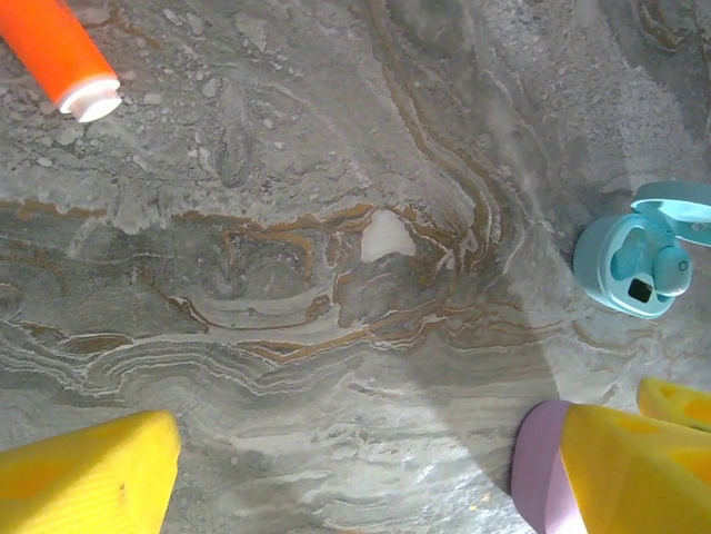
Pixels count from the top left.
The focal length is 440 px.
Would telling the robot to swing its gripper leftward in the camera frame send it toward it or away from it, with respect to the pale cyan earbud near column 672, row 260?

away from it

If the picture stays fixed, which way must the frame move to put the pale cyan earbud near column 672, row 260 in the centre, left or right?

right

